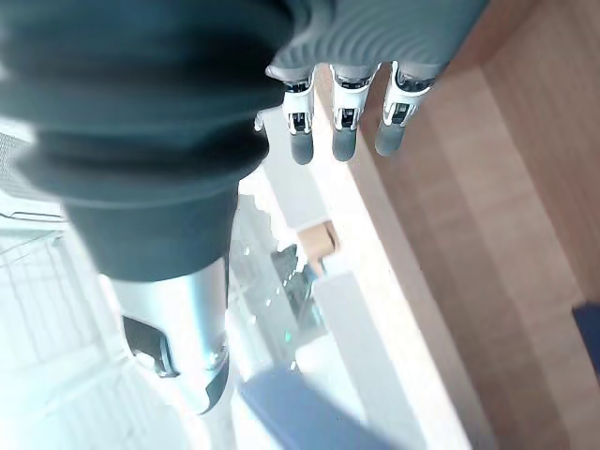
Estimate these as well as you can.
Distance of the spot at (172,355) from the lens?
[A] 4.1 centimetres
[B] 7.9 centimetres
[B] 7.9 centimetres
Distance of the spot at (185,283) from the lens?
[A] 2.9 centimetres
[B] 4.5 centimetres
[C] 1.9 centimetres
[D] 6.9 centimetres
[D] 6.9 centimetres
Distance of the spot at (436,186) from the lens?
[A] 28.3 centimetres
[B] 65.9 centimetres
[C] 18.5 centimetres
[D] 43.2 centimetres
[D] 43.2 centimetres
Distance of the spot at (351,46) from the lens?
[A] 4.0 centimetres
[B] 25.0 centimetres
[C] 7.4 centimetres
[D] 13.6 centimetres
[C] 7.4 centimetres
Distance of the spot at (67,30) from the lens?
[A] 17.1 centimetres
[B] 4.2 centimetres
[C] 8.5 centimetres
[B] 4.2 centimetres
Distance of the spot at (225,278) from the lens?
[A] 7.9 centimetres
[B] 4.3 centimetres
[A] 7.9 centimetres
